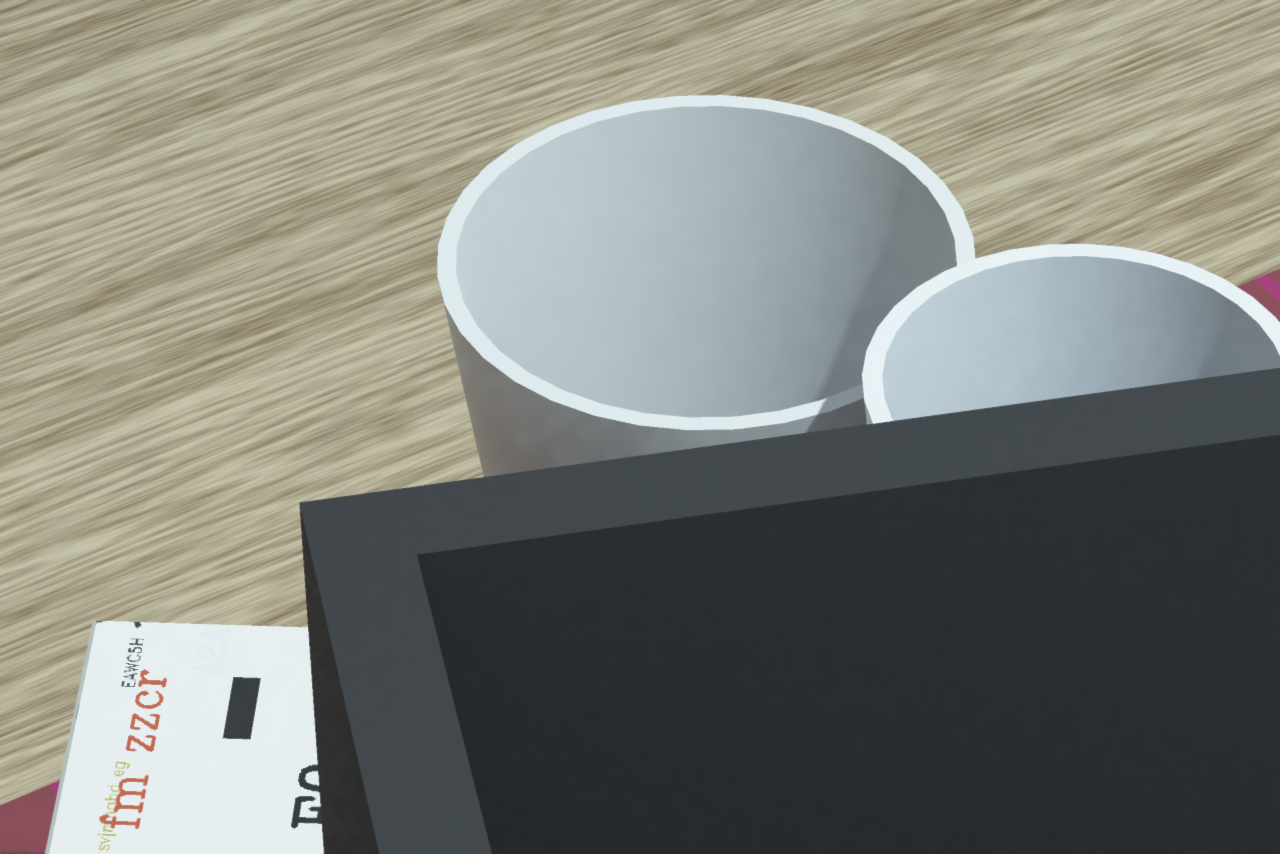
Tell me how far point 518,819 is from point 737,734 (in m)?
0.031

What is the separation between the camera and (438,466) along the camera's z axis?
2028 millimetres

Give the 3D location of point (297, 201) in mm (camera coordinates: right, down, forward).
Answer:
(-138, -91, 2154)

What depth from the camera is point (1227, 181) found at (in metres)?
2.157

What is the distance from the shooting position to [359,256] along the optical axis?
83.73 inches

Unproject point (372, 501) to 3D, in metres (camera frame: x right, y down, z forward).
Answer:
(-0.034, 0.010, 0.689)

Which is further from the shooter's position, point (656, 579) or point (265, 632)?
point (265, 632)

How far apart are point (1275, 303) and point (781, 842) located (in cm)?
29.0

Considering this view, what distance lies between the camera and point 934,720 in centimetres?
71.8

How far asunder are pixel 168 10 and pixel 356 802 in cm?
161.6

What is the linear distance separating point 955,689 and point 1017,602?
16 millimetres

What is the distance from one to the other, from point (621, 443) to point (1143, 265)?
85mm

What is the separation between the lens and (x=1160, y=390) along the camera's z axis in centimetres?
70.4

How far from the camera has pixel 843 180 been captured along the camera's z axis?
0.884 meters

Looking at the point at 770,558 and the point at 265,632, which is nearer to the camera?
the point at 770,558

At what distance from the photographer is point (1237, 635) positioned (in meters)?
0.719

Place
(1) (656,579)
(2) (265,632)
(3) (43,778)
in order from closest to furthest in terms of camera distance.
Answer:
(1) (656,579)
(2) (265,632)
(3) (43,778)

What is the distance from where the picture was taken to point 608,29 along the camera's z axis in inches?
88.25

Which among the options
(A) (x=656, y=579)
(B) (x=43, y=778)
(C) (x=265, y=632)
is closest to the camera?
(A) (x=656, y=579)

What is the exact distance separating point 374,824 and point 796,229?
26.9 centimetres

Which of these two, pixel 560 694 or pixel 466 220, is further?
pixel 466 220

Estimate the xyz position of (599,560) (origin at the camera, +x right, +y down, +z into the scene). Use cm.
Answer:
(-0.5, 1.7, 68.8)

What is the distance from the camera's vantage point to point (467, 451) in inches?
80.11
